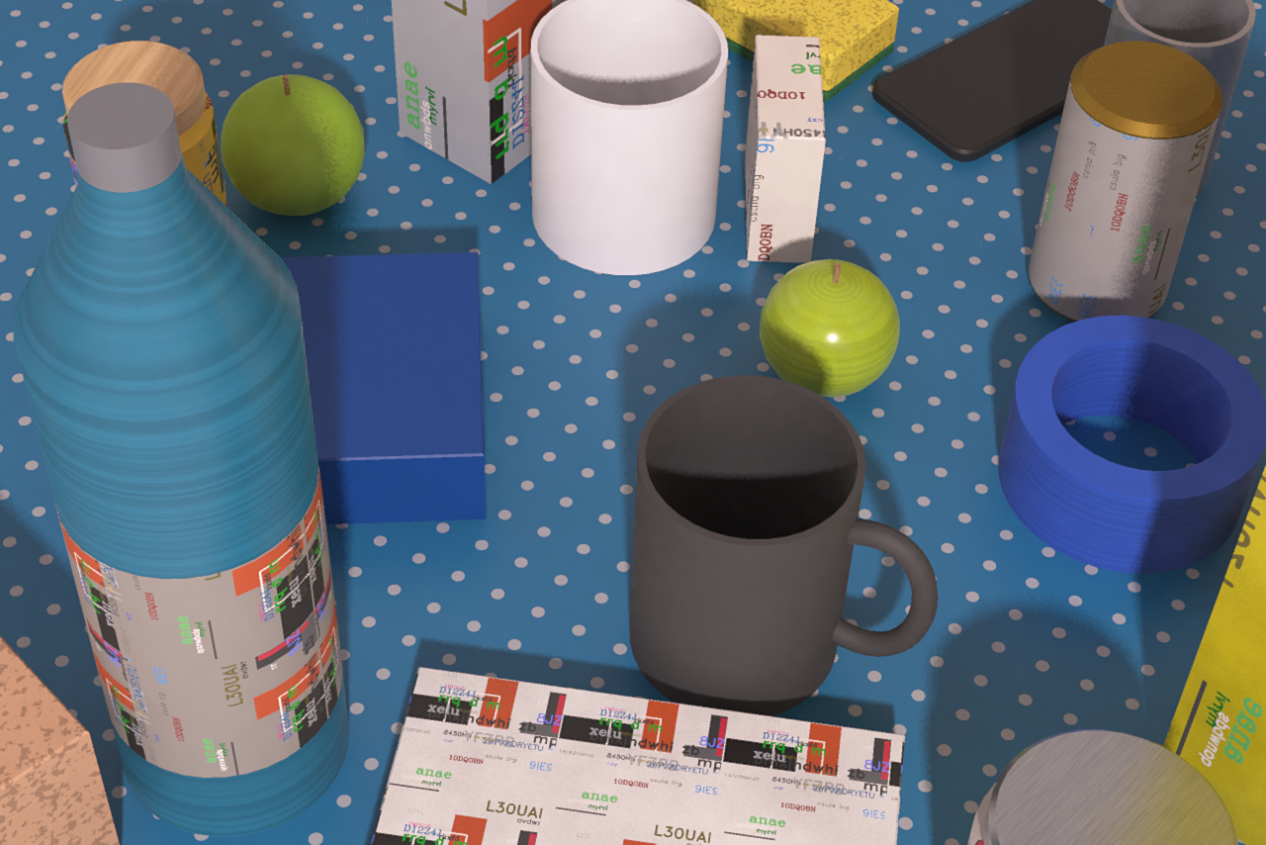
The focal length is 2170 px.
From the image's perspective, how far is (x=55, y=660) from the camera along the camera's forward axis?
2.854 feet

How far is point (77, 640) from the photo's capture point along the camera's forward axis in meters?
0.877

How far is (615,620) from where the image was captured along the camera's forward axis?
89.2 centimetres

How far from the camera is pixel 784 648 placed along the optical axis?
2.723 ft

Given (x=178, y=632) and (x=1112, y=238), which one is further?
(x=1112, y=238)

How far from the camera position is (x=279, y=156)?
100.8 cm

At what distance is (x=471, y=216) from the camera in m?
1.057

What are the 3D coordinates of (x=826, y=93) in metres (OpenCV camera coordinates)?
(0.100, -0.170, 1.120)

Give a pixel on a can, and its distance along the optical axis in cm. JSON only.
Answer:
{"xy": [1123, 180], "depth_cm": 94.7}

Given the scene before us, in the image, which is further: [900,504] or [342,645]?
[900,504]

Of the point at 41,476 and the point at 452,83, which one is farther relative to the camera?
the point at 452,83

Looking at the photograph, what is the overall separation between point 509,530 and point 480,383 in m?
0.064

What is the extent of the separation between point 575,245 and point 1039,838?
1.359 feet

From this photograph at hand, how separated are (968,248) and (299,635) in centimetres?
43.6

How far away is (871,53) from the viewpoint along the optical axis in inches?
44.67

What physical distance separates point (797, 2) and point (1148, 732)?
17.79 inches

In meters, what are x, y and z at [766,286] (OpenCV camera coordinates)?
(0.063, -0.064, 1.029)

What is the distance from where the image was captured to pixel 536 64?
978 millimetres
